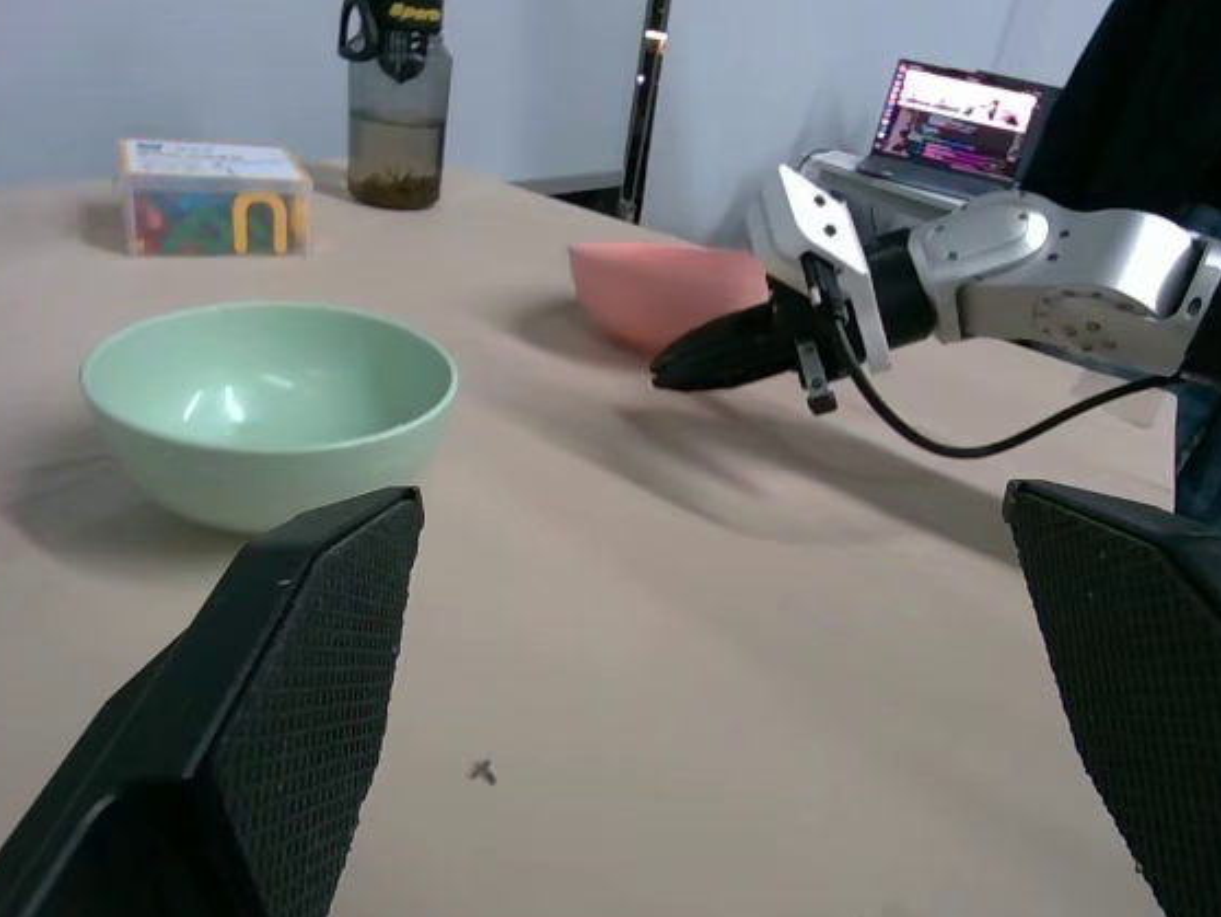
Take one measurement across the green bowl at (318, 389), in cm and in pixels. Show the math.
True size ≈ 12.2 cm
Edge pixels: (117, 453), (442, 351)
Size in the image = √((442 - 117)² + (453 - 351)²) = 341 px
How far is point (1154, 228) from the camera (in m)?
0.35
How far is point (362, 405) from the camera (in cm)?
37.9
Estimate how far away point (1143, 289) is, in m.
0.34
